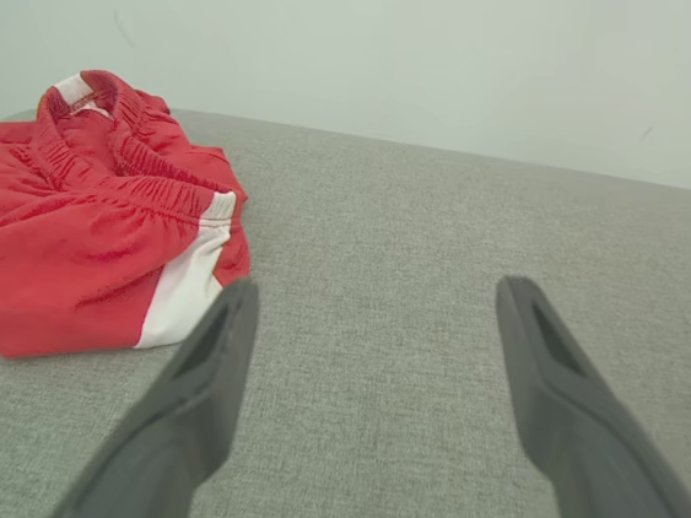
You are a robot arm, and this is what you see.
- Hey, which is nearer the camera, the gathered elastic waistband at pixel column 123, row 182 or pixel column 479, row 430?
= pixel column 479, row 430
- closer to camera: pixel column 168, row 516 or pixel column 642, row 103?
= pixel column 168, row 516
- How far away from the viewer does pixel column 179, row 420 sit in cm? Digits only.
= 7.7
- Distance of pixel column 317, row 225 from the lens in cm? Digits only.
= 33.6
